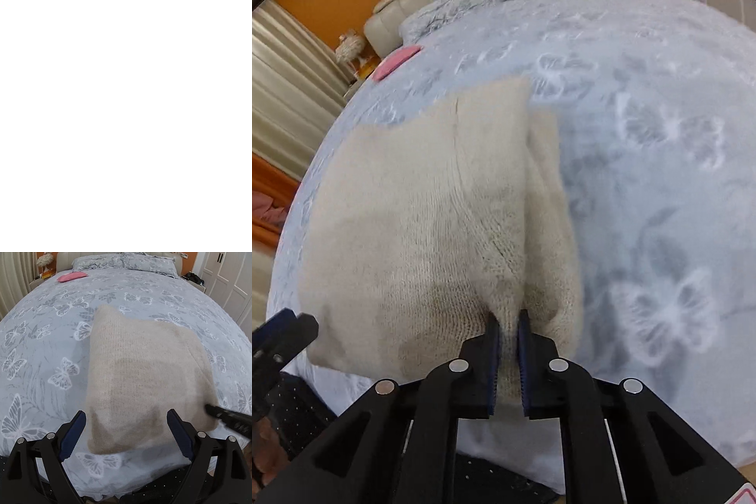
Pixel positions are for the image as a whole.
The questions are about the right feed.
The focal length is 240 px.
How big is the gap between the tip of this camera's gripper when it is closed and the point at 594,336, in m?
0.050

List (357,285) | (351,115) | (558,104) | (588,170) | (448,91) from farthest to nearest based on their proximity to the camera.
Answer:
(351,115)
(448,91)
(558,104)
(588,170)
(357,285)

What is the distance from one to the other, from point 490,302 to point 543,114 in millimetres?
195

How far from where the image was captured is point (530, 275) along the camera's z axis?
4.69 inches

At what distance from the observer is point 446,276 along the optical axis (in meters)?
0.120

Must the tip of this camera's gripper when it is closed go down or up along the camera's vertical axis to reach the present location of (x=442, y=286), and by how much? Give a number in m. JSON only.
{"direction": "up", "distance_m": 0.023}

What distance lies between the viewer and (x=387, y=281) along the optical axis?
131 mm

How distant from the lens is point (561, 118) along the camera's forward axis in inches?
8.03

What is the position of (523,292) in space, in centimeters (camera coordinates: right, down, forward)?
(0.9, 1.8, 10.9)

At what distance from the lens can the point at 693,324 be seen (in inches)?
4.13

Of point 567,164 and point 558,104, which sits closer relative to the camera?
point 567,164

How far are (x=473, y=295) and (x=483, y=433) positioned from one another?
0.344 feet

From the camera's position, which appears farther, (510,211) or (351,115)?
(351,115)

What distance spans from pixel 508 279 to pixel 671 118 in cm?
21.1

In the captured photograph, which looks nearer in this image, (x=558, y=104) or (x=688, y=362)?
(x=688, y=362)

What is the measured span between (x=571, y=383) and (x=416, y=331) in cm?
8.7

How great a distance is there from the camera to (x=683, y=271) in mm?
119

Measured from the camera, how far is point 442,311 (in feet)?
0.384

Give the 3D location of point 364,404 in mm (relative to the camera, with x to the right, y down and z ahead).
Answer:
(-43, 46, 53)

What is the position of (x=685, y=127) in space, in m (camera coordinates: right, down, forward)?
(0.161, -0.114, 0.147)

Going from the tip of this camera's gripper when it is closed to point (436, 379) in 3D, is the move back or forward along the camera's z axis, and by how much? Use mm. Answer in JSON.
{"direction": "back", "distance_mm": 61}

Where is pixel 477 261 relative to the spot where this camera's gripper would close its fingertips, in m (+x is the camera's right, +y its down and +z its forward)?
(-0.017, -0.037, -0.012)

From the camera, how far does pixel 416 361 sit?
4.61 inches

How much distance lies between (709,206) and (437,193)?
0.186 meters

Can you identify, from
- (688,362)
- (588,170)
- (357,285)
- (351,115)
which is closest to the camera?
(688,362)

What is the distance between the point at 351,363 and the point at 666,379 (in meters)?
0.204

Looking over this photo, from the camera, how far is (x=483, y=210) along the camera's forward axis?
12.2 cm
